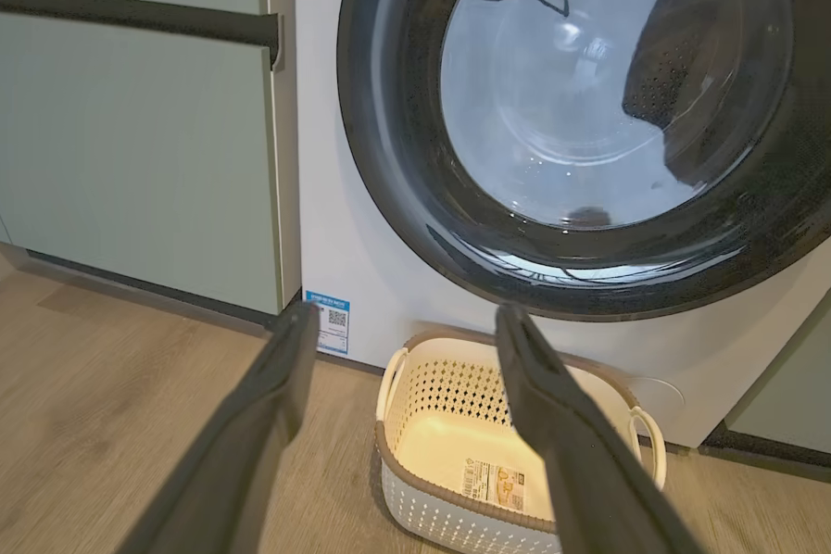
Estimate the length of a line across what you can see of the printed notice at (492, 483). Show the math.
Physical span ≈ 7.9 cm
Endpoints: (463, 476), (524, 492)
Span in pixels = sqrt((524 - 463)^2 + (492 - 476)^2) = 63 px
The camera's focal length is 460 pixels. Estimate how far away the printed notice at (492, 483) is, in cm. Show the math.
Depth = focal length * physical span / span in pixels = 460 * 7.9 / 63 = 57.7 cm
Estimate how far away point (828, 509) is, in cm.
59.9
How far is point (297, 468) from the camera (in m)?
0.586
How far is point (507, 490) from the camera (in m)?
0.576
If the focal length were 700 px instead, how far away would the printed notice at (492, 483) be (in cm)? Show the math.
Depth = focal length * physical span / span in pixels = 700 * 7.9 / 63 = 87.8 cm
